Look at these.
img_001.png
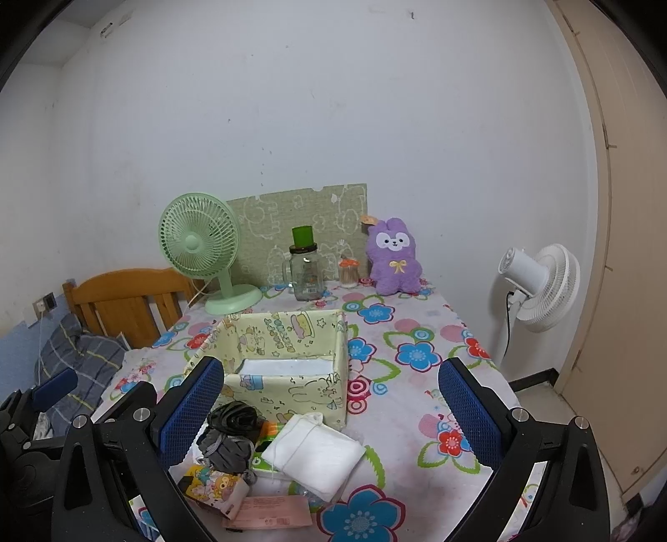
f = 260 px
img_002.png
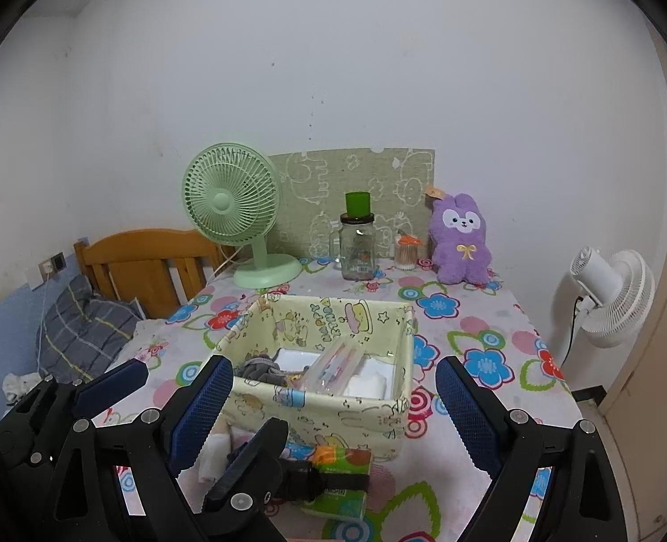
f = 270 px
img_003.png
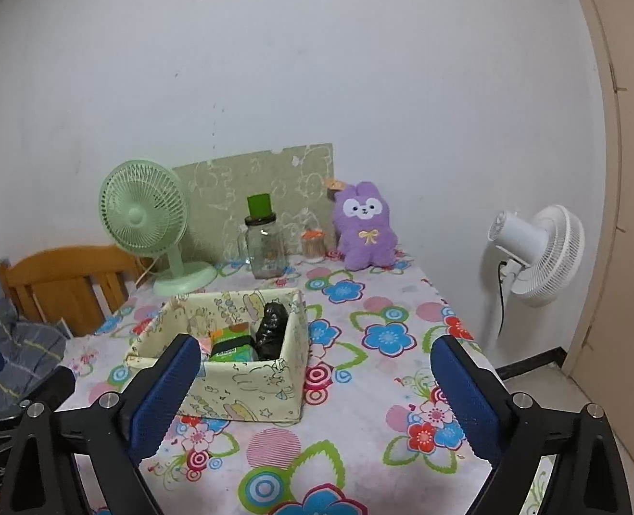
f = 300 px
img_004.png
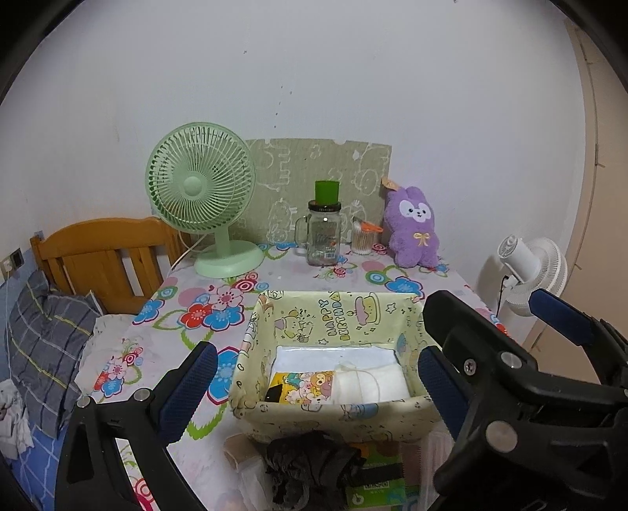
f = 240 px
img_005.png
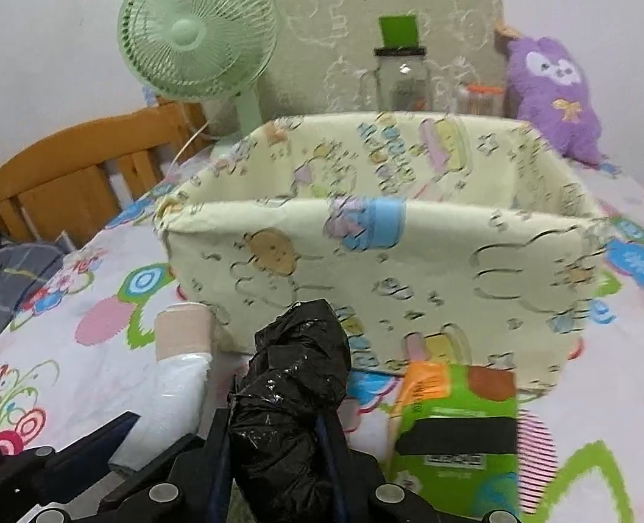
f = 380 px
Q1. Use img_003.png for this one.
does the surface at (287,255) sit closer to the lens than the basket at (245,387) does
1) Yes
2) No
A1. 2

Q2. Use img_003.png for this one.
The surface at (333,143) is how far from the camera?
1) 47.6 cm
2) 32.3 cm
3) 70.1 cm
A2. 3

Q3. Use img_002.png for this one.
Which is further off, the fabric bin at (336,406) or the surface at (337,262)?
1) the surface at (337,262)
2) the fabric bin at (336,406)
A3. 1

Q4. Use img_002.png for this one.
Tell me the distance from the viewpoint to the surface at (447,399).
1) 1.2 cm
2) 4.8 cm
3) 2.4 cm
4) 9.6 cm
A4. 4

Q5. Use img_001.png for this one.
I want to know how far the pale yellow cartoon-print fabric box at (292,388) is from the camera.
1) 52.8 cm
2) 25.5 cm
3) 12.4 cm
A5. 2

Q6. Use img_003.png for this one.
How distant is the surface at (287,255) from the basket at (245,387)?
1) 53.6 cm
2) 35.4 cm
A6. 1

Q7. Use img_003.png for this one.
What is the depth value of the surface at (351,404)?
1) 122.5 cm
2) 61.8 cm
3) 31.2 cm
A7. 3

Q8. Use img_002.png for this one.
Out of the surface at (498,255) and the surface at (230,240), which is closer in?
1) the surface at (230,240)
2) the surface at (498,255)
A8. 1

